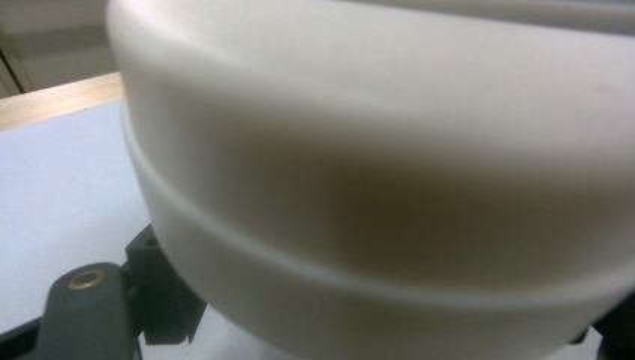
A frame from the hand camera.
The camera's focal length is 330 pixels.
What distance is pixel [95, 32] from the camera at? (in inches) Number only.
45.3
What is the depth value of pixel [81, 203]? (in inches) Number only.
6.6
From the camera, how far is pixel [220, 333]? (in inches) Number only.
4.8
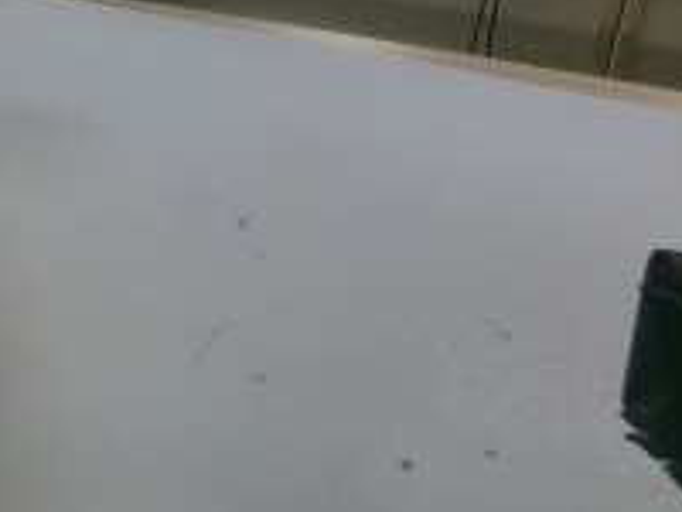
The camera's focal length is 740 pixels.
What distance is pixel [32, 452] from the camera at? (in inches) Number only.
6.9
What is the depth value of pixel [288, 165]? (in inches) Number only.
13.0
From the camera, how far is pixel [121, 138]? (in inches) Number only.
13.5
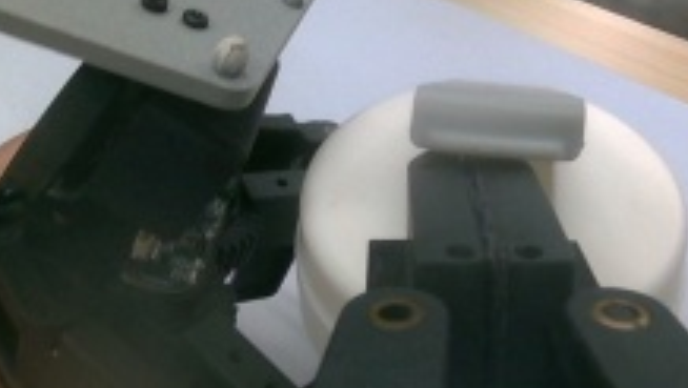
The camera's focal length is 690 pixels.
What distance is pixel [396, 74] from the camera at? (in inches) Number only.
15.0
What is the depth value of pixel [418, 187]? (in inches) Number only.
4.1
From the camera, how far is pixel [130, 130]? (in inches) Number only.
4.7
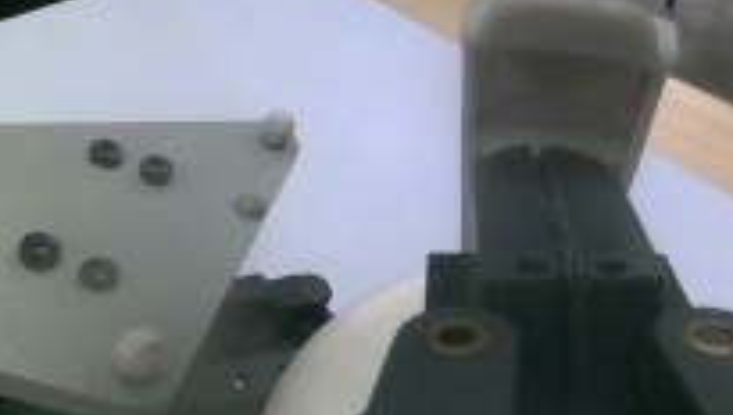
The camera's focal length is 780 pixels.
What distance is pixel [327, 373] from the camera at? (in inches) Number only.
4.7
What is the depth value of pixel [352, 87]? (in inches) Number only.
15.8
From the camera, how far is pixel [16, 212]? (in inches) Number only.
4.0
